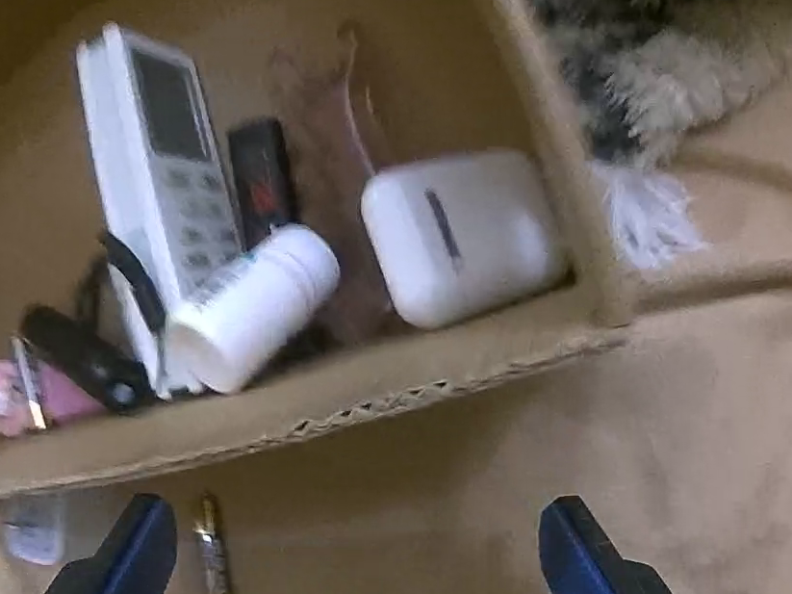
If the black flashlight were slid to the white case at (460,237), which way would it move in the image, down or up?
Up
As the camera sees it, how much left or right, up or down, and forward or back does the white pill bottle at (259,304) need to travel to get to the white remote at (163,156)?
Left by 0.034m, up by 0.048m, forward by 0.015m
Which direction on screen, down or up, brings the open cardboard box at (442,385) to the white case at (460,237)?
Up
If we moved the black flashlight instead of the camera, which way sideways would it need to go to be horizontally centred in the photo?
Right
